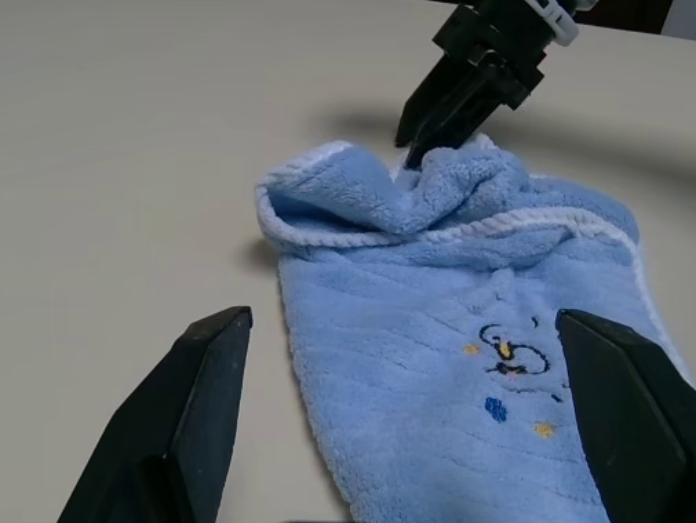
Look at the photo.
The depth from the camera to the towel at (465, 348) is 239 millimetres.
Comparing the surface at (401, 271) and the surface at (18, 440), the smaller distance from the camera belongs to the surface at (18, 440).
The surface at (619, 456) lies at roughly 89 millimetres from the camera.
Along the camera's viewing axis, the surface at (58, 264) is 277 millimetres out.
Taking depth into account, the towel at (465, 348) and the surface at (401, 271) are 56 millimetres apart.
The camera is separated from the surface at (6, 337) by 239 millimetres.
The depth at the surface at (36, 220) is 306 millimetres.
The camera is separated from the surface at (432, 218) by 286 millimetres.
